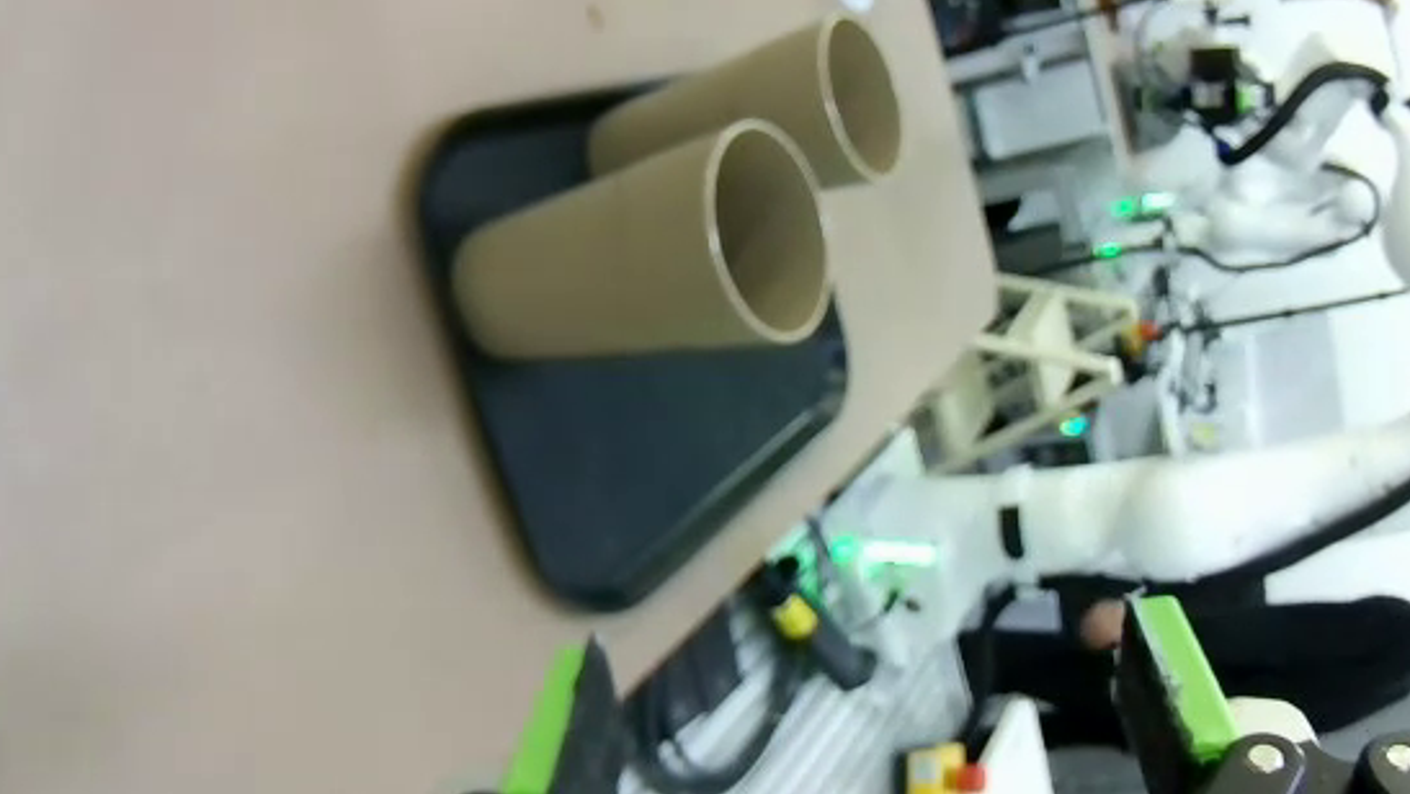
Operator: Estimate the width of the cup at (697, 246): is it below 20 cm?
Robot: yes
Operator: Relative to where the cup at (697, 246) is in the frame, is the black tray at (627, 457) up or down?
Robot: down
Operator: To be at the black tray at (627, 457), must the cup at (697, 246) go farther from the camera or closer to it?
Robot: farther
